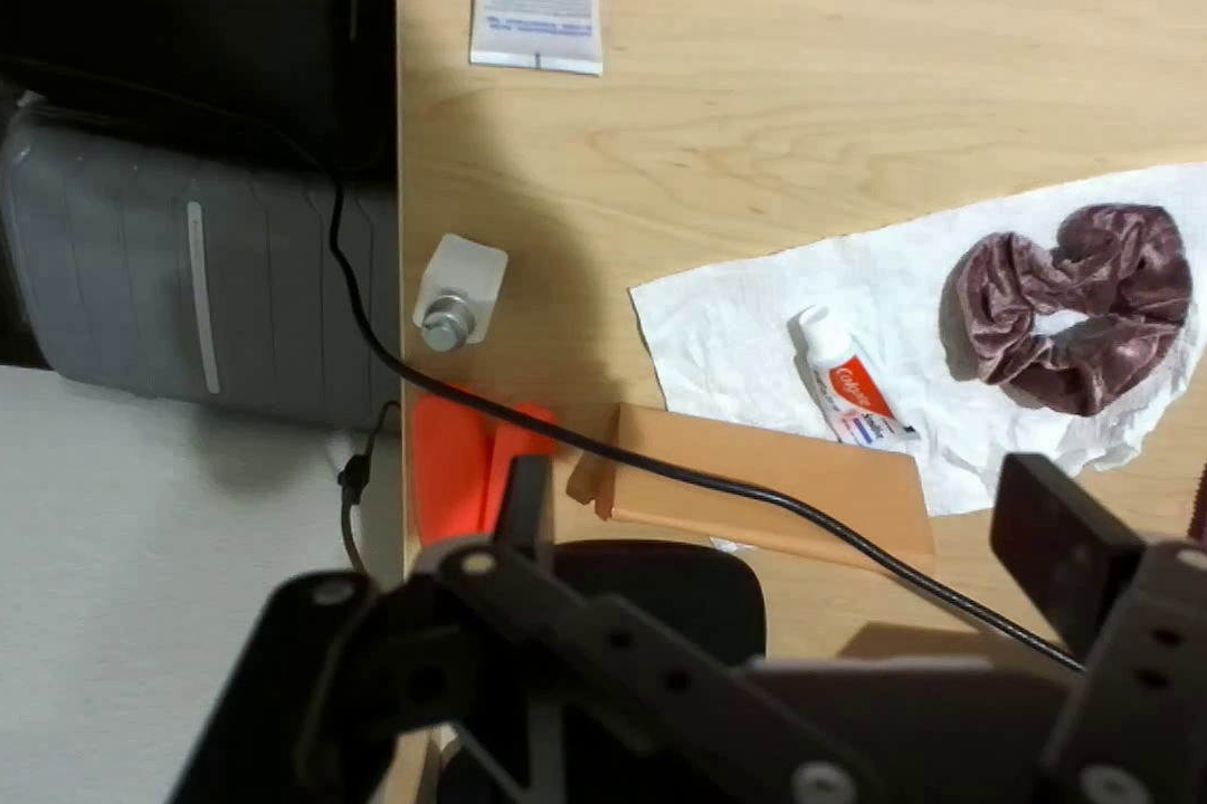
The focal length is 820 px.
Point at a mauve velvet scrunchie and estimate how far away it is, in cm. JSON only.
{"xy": [1119, 280], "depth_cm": 36.8}
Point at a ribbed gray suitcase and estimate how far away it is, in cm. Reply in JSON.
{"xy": [117, 268], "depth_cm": 96.8}
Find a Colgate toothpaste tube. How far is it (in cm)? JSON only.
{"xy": [855, 385], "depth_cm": 40.0}
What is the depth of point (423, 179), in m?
0.361
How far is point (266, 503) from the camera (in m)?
1.020
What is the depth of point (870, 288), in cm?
38.8
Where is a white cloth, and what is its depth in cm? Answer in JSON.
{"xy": [731, 325], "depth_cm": 39.8}
